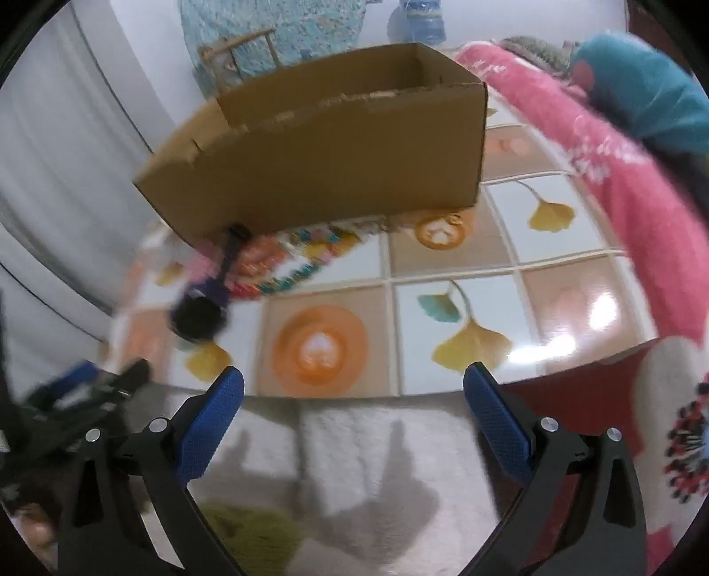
| distance to the spot at (135, 156) minus distance to the spot at (543, 263) (cm) | 92 |
| farther from camera (the spot at (260, 320) vs the spot at (391, 388)) | spot at (260, 320) |
| depth at the spot at (539, 205) (cm) | 20 |
| the spot at (356, 222) depth value (cm) | 24 |
| camera range to the spot at (215, 150) (cm) | 17 |
| straight-line distance the spot at (260, 320) to the spot at (539, 205) (cm) | 26 |
